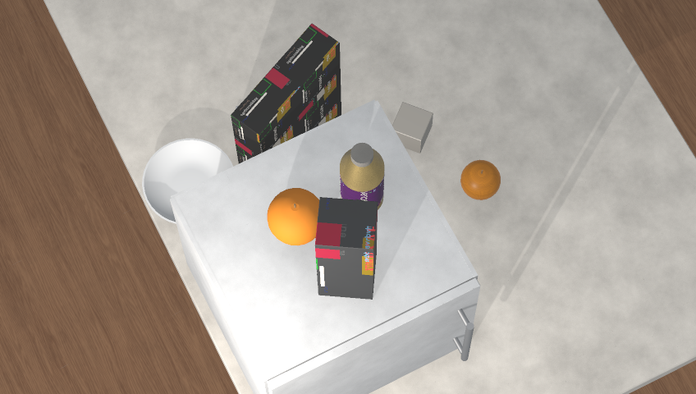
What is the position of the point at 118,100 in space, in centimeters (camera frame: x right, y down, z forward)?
(-36.7, -15.4, 292.0)

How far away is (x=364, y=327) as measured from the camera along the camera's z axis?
8.177 feet

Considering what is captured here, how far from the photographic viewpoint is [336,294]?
2.50m

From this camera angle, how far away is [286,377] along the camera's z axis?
246.8 cm

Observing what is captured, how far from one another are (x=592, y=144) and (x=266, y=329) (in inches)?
27.07

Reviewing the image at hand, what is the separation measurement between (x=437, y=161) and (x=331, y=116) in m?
0.19

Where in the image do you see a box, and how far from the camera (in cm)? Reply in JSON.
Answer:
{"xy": [346, 247], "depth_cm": 232.1}

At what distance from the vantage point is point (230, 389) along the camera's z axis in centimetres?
364.8

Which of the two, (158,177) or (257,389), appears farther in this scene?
(158,177)

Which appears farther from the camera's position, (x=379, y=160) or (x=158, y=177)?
(x=158, y=177)

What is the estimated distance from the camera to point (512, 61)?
2.94 meters

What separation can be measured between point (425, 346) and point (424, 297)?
17.0cm

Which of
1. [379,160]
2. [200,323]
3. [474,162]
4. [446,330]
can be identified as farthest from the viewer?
[200,323]

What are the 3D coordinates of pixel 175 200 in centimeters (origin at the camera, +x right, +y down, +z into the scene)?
(-24.2, 0.5, 256.2)

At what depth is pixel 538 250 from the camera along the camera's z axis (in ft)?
9.26

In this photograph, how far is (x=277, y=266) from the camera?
252.6cm

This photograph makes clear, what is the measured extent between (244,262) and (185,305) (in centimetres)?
120.6

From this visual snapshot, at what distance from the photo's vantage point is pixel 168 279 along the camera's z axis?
3734 millimetres
